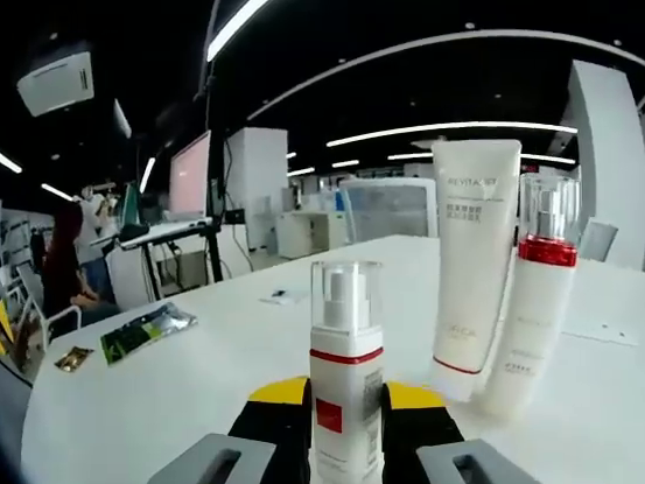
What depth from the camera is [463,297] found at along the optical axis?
0.131 m

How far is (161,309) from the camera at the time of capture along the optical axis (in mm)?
348

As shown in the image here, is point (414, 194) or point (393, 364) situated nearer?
point (393, 364)

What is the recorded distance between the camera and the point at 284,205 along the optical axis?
4124 mm

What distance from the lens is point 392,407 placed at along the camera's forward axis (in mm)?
73

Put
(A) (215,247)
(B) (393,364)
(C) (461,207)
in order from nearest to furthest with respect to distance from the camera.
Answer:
1. (C) (461,207)
2. (B) (393,364)
3. (A) (215,247)

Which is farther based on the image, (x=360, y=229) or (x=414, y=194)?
(x=360, y=229)

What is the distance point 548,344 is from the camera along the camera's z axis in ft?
0.283

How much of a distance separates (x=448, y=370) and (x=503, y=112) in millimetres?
4831

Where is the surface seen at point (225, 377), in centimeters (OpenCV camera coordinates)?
(-9.4, 12.3, 19.4)

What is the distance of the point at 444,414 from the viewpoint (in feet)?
0.206

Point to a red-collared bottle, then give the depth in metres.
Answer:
[534, 294], 0.093 metres

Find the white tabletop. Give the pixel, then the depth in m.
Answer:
(188, 385), 0.177 m

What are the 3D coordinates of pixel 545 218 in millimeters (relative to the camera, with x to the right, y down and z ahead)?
(120, -17, 94)

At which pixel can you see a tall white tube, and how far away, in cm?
(474, 262), 12.4 cm

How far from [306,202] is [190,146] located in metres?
2.925

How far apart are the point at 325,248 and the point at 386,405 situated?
12.516ft

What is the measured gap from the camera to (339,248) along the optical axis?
29.64 inches

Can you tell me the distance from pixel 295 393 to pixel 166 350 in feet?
0.807

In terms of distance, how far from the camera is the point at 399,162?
5119mm

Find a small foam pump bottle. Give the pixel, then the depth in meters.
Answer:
(345,373), 0.087 meters
